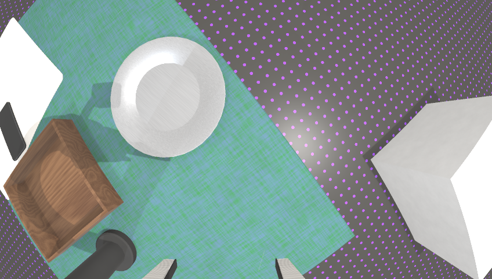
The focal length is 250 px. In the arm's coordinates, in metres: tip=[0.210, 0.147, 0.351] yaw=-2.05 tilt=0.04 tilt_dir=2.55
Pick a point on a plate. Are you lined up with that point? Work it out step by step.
Plate: at (167, 96)
Where the gripper would land: (236, 175)
Gap right in the picture ≈ -0.118 m
Gap up in the picture ≈ 0.144 m
Picture right, in the arm's axes = (cos(yaw), sin(yaw)) = (cos(-2.05), sin(-2.05)) = (-0.461, -0.887)
Picture up, in the arm's axes = (-sin(yaw), cos(yaw)) = (0.887, -0.461)
Move = gap right × picture right + gap up × picture up = -0.118 × (-0.461, -0.887) + 0.144 × (0.887, -0.461) = (0.182, 0.038) m
New position = tip + move = (0.210, 0.147) + (0.182, 0.038) = (0.392, 0.185) m
Length of the move = √(0.182² + 0.038²) = 0.186 m
Lined up (within 0.02 m)? 0.186 ≥ 0.02, so no
